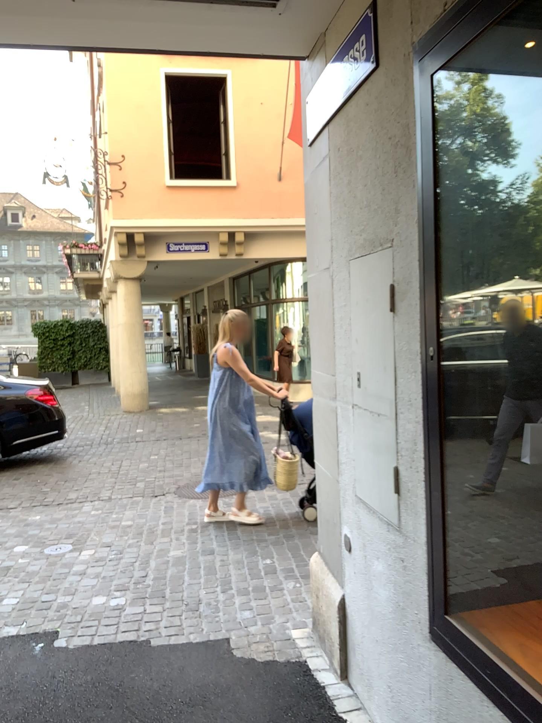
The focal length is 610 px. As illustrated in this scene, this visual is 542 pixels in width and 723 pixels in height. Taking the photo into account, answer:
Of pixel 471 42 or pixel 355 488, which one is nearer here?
pixel 471 42

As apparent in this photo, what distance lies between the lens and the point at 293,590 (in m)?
3.52

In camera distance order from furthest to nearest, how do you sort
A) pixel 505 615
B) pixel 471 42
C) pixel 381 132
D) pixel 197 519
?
pixel 197 519
pixel 381 132
pixel 505 615
pixel 471 42

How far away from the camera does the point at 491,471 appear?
172cm

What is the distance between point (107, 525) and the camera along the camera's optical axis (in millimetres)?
4809

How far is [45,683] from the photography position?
2.61 m

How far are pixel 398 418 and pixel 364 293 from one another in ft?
1.59

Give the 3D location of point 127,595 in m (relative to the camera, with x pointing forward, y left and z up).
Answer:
(3.52, 0.84, -1.37)

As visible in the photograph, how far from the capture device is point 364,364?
7.09ft

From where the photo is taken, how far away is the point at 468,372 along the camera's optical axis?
1.68 m

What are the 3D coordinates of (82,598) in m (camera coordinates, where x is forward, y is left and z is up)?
(3.52, 1.11, -1.39)

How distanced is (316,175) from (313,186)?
2.5 inches

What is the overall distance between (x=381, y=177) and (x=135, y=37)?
116 centimetres

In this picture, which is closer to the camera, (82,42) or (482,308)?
(482,308)

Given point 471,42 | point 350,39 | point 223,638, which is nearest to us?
point 471,42

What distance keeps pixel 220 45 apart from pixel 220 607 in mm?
2757

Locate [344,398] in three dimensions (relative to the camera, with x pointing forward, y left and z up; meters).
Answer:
(2.39, -0.29, -0.15)

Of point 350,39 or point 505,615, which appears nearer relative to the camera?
point 505,615

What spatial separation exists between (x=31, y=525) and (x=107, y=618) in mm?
1922

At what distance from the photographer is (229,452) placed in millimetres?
4773

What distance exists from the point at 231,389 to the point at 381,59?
3137mm

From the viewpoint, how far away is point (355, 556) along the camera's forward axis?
2.35m

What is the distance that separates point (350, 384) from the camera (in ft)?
7.64
